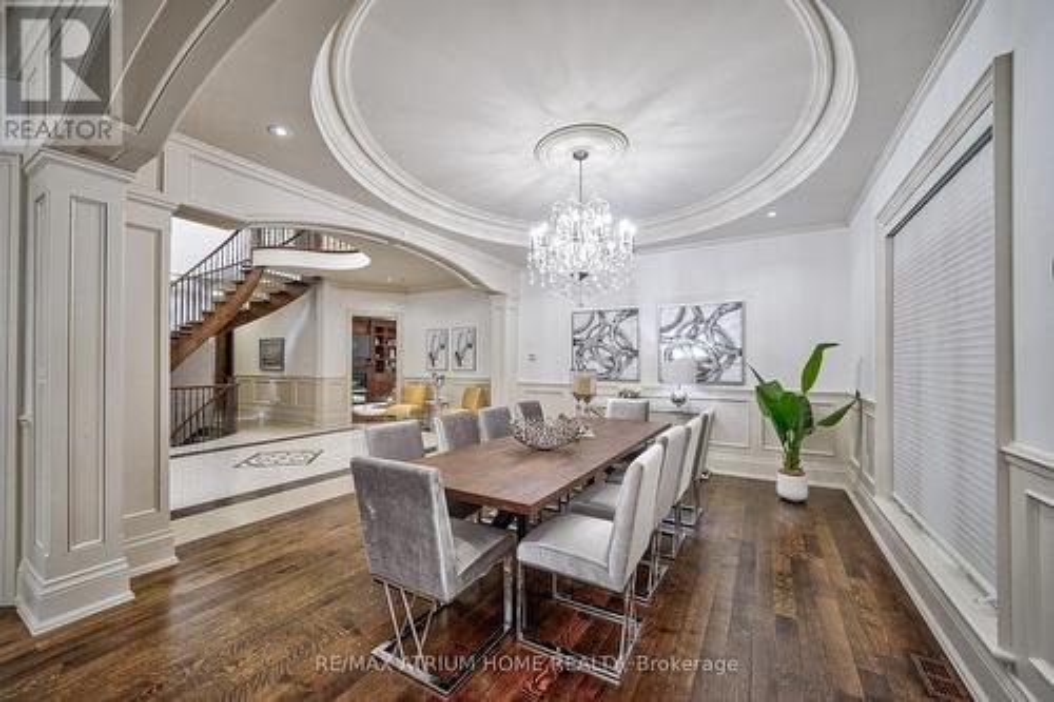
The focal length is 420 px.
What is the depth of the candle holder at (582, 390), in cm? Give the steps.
Edges: (583, 370), (583, 416)
Actual span ≈ 37.5 cm
Span in the image = 416 − 370 = 46 px
Depth = focal length × actual span / span in the image = 420 × 37.5 / 46 = 342.4 cm
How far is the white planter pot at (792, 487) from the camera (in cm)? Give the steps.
Edges: (775, 487), (809, 487)
Actual span ≈ 30.4 cm
Span in the image = 809 − 775 = 34 px
Depth = focal length × actual span / span in the image = 420 × 30.4 / 34 = 375.5 cm
